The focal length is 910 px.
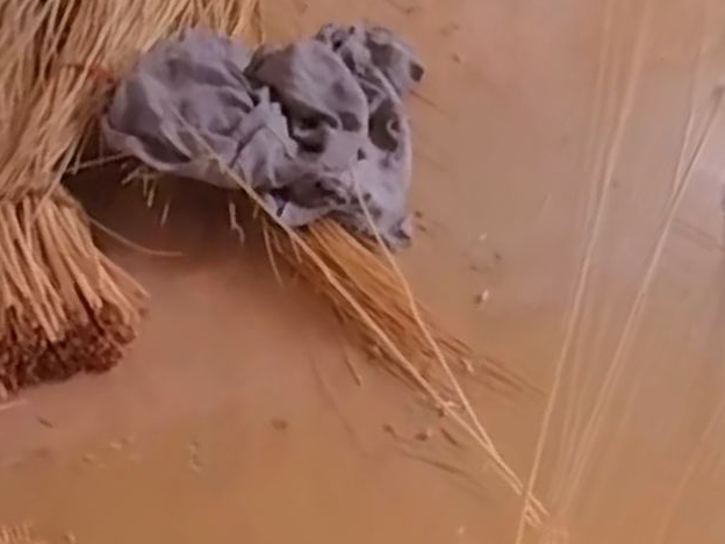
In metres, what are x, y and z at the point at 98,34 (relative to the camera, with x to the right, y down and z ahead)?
(-0.528, -0.475, 1.809)

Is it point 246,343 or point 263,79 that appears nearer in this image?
point 246,343

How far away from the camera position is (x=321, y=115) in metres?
1.667

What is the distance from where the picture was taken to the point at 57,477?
115.5 centimetres

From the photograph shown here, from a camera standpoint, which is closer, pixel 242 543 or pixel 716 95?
pixel 242 543

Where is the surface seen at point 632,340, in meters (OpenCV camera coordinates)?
(0.425, 0.107, 1.444)

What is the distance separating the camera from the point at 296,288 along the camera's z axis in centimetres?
139.3

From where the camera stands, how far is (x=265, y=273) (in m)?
1.401

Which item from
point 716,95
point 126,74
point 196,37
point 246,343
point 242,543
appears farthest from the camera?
point 716,95

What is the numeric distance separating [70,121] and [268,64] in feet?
1.300

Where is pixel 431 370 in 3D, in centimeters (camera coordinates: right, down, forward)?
(9.9, 14.1, 130.1)

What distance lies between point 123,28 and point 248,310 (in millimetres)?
802

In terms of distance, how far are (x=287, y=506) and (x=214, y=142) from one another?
0.607 meters

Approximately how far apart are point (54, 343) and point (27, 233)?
0.210m

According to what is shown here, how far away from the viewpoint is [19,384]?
48.23 inches

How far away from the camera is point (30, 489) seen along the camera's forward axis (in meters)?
1.142

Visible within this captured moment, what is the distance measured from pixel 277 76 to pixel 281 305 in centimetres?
52.5

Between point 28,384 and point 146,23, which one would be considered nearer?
point 28,384

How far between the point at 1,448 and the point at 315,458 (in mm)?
414

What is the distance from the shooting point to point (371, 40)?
208.1 centimetres

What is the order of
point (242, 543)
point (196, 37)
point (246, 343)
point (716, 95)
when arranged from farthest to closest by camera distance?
point (716, 95), point (196, 37), point (246, 343), point (242, 543)

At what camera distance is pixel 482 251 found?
1580mm

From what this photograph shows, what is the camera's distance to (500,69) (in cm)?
217.5
